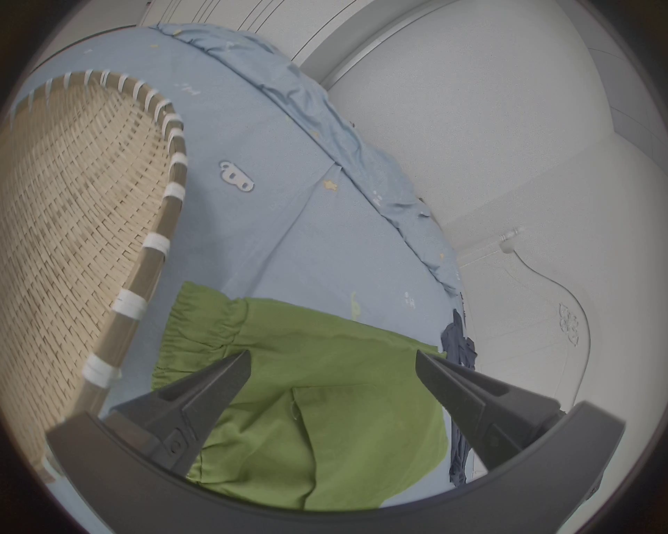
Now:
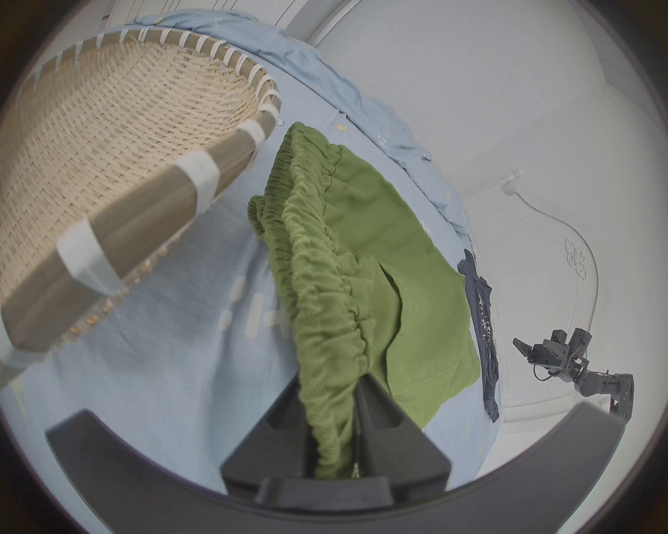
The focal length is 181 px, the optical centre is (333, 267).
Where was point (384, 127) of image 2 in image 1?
[382, 182]
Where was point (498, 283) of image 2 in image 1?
[485, 345]
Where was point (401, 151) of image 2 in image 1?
[397, 209]
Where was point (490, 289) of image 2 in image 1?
[475, 355]
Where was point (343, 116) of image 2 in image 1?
[338, 169]
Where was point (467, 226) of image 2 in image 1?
[459, 286]
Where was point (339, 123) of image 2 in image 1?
[329, 180]
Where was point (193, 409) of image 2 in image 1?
out of view
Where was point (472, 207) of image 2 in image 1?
[467, 262]
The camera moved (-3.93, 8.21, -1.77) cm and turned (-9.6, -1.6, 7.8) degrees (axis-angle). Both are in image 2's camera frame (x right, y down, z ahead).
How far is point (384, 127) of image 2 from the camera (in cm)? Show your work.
Match in image 1: (382, 182)
Lens distortion: too large to triangulate
Estimated depth: about 43.4 cm
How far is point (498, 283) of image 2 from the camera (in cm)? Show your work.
Match in image 1: (485, 345)
Lens distortion: too large to triangulate
Estimated depth: about 77.5 cm
